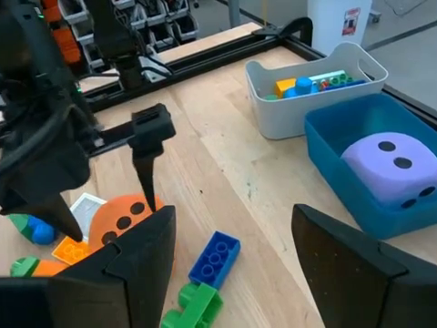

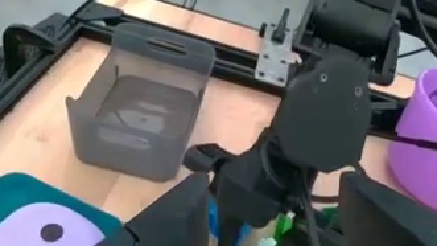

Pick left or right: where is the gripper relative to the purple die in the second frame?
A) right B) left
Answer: A) right
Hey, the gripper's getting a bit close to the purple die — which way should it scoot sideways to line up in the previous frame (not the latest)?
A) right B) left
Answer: A) right
